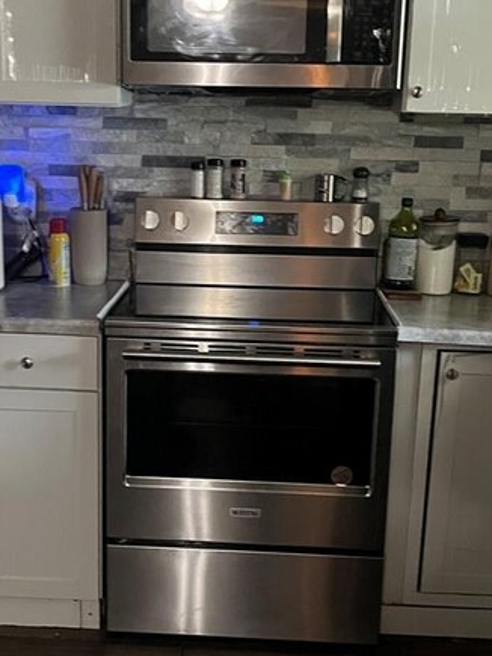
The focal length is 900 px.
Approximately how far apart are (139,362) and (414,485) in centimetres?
80

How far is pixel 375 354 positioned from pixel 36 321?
0.86 meters

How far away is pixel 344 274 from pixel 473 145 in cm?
62

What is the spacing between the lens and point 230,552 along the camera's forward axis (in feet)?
7.84

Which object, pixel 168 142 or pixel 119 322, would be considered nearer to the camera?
pixel 119 322

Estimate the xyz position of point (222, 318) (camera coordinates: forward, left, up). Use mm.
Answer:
(2443, 64, 26)

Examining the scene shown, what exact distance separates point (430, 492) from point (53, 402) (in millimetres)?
1027

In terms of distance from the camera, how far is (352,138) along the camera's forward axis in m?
2.74

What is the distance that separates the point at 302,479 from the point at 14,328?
0.85 metres

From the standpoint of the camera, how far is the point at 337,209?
2.48 metres

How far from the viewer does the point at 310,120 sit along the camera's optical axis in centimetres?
273

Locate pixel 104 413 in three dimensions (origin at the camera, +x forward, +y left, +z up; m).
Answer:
(2.33, 0.37, -0.22)

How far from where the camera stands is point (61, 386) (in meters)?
2.32

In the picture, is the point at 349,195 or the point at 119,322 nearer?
the point at 119,322

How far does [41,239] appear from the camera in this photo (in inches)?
108

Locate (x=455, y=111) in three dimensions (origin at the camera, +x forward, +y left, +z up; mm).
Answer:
(2428, -561, 581)

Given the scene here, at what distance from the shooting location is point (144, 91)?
2.64 meters

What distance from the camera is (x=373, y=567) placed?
7.87ft

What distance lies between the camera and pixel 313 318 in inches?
97.5

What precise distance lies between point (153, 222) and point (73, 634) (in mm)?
1166
